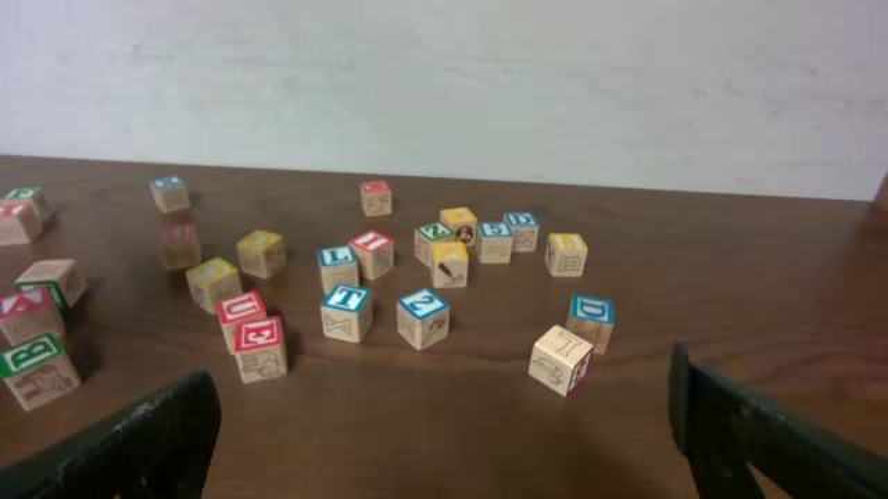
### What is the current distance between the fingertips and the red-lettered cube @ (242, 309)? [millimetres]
About 272 millimeters straight-line.

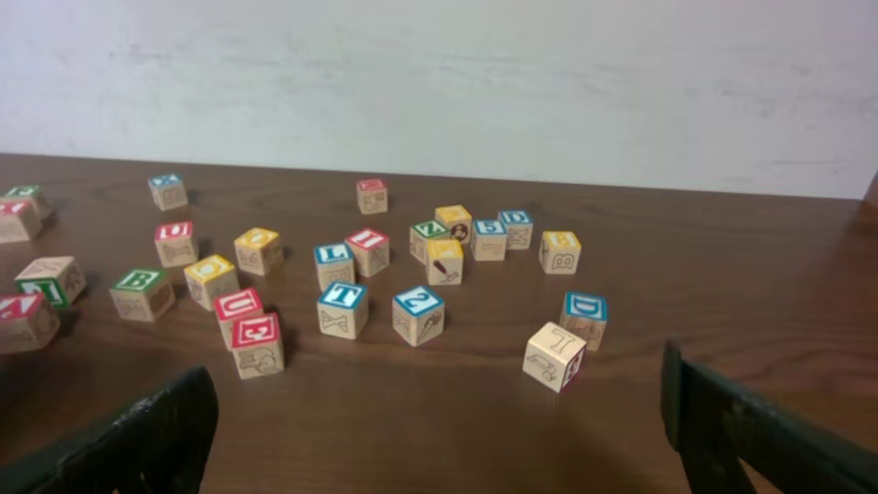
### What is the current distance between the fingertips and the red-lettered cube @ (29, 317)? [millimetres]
About 357 millimeters straight-line.

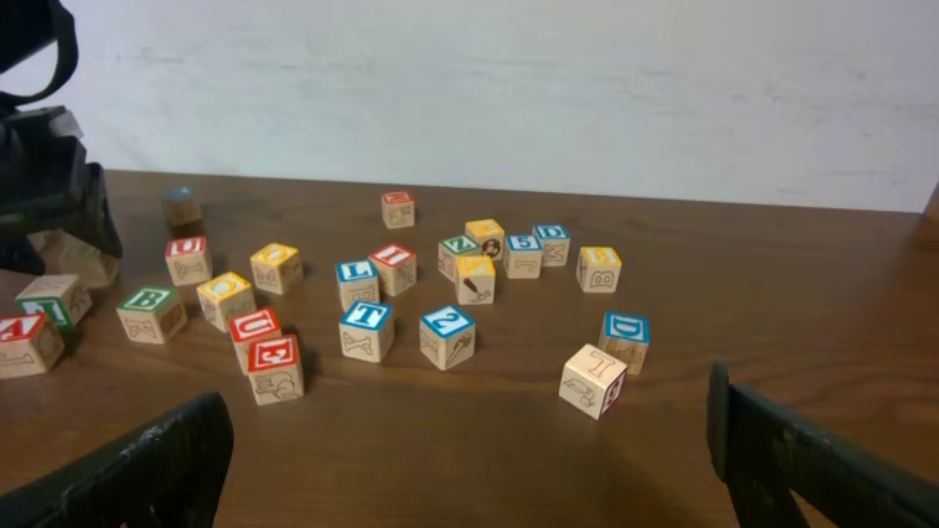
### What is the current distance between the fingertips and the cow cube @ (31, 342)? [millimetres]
About 357 millimeters straight-line.

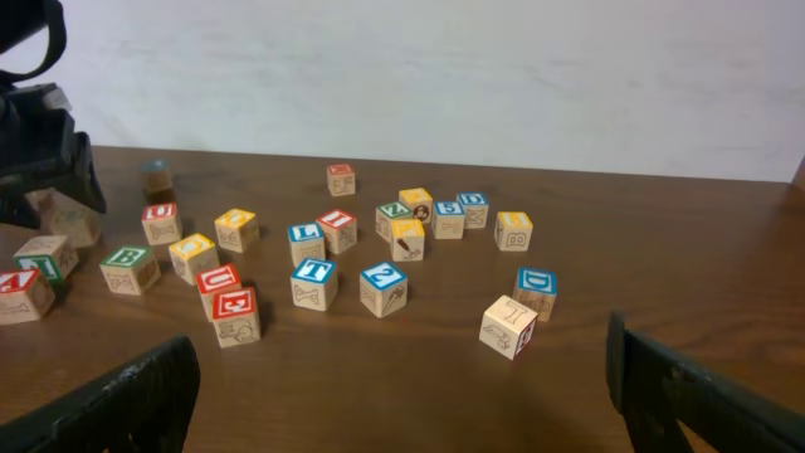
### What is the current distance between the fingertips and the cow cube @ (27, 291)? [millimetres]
About 357 millimeters straight-line.

